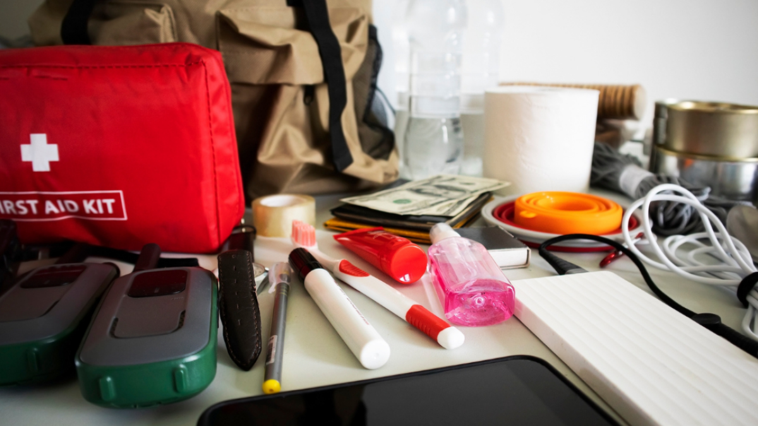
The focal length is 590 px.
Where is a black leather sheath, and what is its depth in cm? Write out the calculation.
Position in the image: (239, 306)
Edge pixels: (234, 250), (246, 370)
Apparent size = √((246 - 234)² + (370 - 250)²) = 121 px
Actual size ≈ 6.6 cm
Depth = focal length × actual size / apparent size = 590 × 6.6 / 121 = 32.2 cm
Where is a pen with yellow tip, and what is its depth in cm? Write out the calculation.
Position in the image: (277, 326)
Edge pixels: (271, 392), (282, 262)
Apparent size = √((282 - 271)² + (392 - 262)²) = 130 px
Actual size ≈ 7.5 cm
Depth = focal length × actual size / apparent size = 590 × 7.5 / 130 = 34.0 cm
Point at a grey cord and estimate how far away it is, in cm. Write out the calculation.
Position in the image: (658, 210)
Edge pixels: (592, 161), (724, 222)
Apparent size = √((724 - 592)² + (222 - 161)²) = 145 px
Actual size ≈ 12.7 cm
Depth = focal length × actual size / apparent size = 590 × 12.7 / 145 = 51.7 cm
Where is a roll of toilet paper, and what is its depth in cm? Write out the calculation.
Position in the image: (539, 137)
Edge pixels: (484, 131), (592, 143)
Apparent size = √((592 - 484)² + (143 - 131)²) = 109 px
Actual size ≈ 10.8 cm
Depth = focal length × actual size / apparent size = 590 × 10.8 / 109 = 58.5 cm
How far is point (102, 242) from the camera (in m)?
0.460
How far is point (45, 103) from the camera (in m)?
0.424
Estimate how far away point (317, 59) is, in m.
0.581
